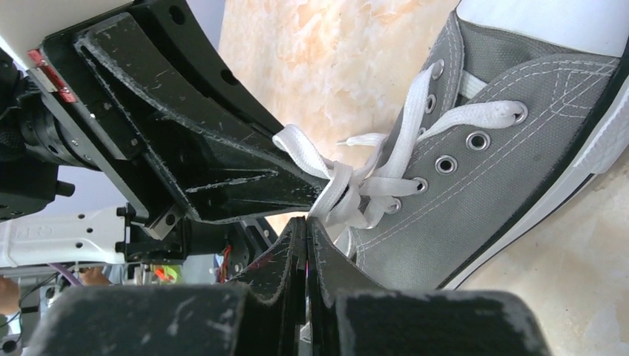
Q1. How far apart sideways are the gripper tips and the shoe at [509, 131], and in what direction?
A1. 0.082 m to the right

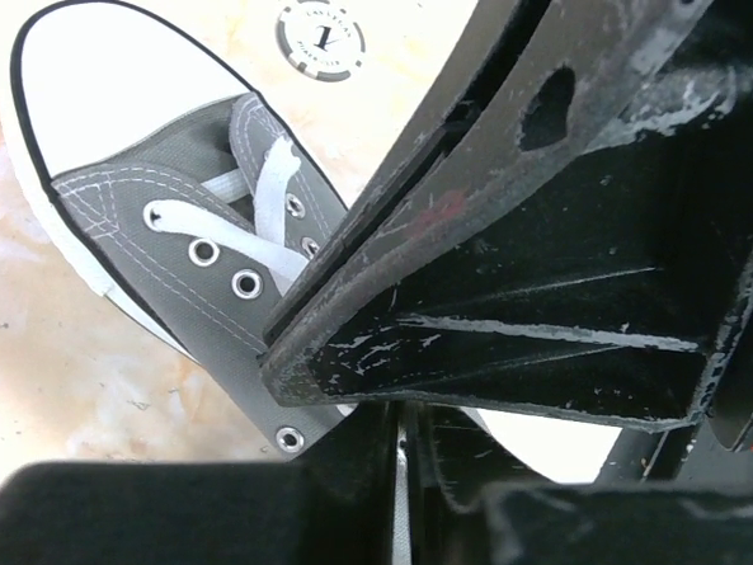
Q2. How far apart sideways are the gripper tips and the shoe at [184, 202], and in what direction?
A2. 0.067 m to the left

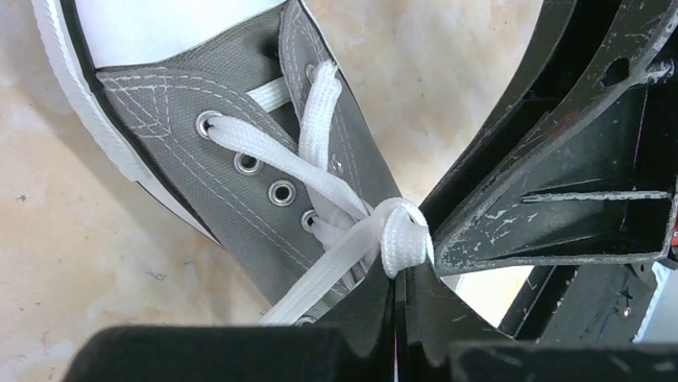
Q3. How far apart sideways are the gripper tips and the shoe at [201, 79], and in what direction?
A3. 0.061 m to the left

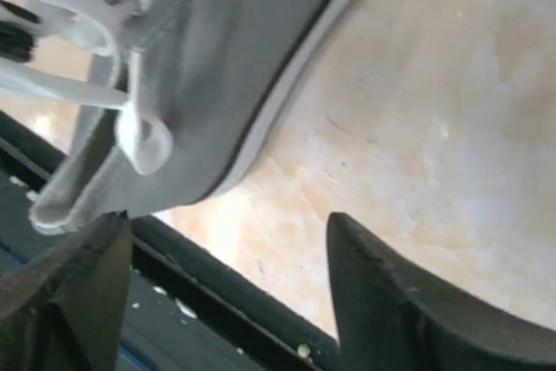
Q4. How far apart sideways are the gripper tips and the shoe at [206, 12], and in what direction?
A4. 0.006 m to the left

